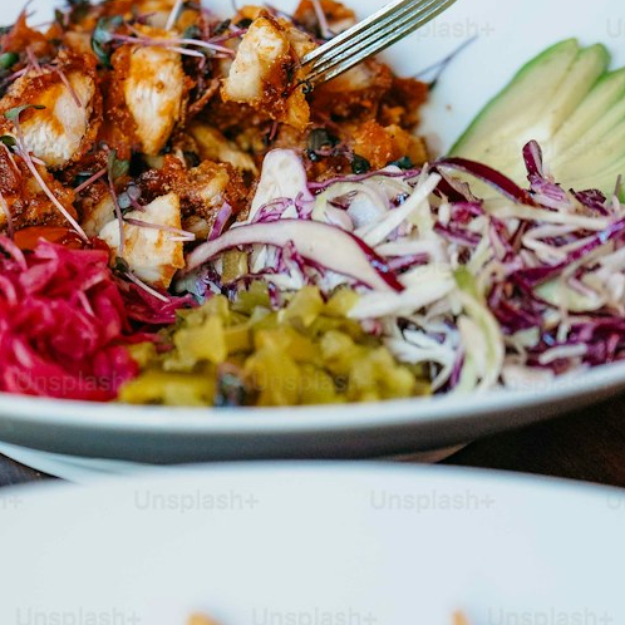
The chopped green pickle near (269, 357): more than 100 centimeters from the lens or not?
no
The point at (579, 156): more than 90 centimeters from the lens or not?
no
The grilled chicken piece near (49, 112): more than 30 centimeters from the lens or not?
yes
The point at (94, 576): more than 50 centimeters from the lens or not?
no
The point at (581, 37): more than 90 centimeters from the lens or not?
no
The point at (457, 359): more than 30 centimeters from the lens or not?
yes
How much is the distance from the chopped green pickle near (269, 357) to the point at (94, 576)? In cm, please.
Somewhere around 7.8 centimeters.
